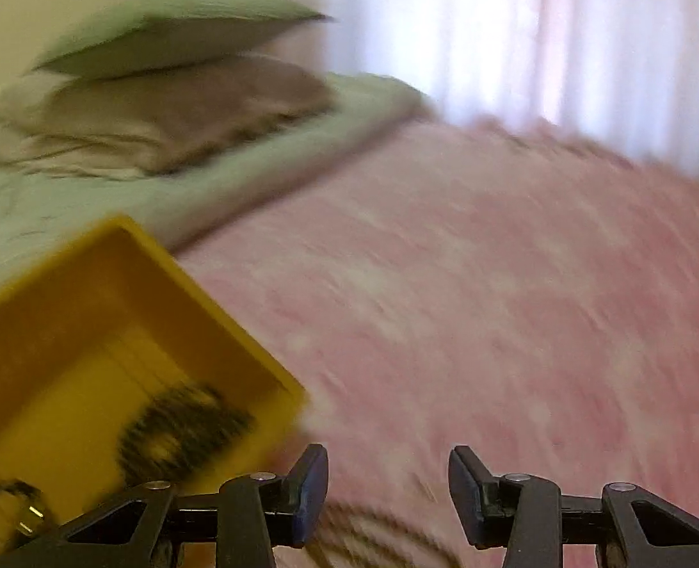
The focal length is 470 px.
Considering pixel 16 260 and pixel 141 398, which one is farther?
pixel 16 260

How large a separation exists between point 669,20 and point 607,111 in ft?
1.427

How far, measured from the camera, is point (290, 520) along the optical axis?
0.081 meters

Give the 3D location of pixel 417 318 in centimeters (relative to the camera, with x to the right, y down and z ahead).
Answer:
(6.8, 3.5, 47.9)

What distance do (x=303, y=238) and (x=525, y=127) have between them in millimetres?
1342

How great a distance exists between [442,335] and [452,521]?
207mm

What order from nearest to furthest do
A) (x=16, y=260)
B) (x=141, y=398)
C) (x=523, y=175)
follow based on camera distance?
1. (x=141, y=398)
2. (x=16, y=260)
3. (x=523, y=175)

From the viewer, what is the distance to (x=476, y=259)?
1.957ft

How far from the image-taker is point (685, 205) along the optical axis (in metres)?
0.784

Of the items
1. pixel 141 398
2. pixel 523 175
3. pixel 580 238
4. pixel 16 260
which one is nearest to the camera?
pixel 141 398

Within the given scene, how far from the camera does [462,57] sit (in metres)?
1.658

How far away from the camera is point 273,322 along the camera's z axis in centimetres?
47.2

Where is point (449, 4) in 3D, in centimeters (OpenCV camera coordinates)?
(35.4, -108.1, 157.9)

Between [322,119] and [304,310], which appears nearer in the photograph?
[304,310]

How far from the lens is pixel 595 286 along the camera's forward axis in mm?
533

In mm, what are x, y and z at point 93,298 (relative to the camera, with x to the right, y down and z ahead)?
(-195, 6, 329)

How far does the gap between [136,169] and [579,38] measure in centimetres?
150.5

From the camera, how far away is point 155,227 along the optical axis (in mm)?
560

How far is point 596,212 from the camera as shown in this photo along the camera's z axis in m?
0.744

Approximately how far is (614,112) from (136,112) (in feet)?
5.012

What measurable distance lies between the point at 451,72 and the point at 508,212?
1.213 m

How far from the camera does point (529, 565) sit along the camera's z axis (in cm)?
5.7

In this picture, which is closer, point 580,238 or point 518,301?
point 518,301
